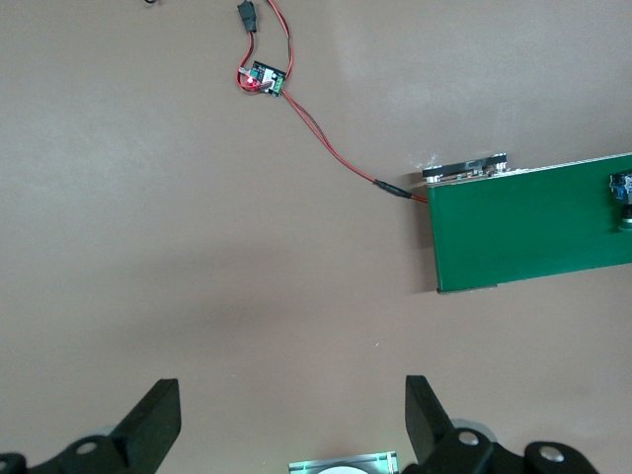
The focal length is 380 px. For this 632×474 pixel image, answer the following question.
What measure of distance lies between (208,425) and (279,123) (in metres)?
0.530

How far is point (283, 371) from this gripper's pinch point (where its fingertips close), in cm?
51.2

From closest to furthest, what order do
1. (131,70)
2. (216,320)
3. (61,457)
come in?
(61,457) → (131,70) → (216,320)

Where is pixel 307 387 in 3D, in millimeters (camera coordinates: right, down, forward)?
(-20, 250, 653)

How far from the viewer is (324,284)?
2.015 ft

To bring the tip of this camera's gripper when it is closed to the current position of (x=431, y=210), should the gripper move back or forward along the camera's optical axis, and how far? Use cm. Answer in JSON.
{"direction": "forward", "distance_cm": 35.7}

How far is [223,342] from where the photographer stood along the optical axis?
64.0 cm

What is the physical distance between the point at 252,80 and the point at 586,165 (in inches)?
18.34

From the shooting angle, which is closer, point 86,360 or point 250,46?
point 250,46

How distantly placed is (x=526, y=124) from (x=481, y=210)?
160 mm

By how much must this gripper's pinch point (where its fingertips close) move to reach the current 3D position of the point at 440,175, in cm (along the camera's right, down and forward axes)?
(17.3, -15.0, 34.6)

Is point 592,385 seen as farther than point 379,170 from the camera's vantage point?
Yes

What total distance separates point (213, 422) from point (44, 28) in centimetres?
67.1

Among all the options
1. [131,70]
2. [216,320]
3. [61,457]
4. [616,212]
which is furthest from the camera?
[216,320]

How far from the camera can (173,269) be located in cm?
61.6

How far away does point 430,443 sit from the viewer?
11.7 cm

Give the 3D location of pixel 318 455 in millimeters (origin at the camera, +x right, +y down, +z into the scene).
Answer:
(-1, 385, 682)

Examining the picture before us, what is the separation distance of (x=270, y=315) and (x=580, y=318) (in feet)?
1.649

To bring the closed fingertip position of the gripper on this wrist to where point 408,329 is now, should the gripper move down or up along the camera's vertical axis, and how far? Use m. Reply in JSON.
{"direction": "down", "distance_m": 0.082}

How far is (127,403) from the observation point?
0.670 meters

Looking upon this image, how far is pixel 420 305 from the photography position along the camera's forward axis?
61.7 centimetres

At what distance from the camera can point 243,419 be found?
67.0 centimetres

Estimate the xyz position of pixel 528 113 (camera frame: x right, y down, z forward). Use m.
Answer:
(0.304, -0.186, 0.550)

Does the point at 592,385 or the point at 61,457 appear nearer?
the point at 61,457

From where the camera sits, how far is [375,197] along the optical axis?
58.3 centimetres

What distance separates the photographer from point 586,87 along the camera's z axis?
54.0cm

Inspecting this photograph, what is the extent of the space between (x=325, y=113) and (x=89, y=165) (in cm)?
37.1
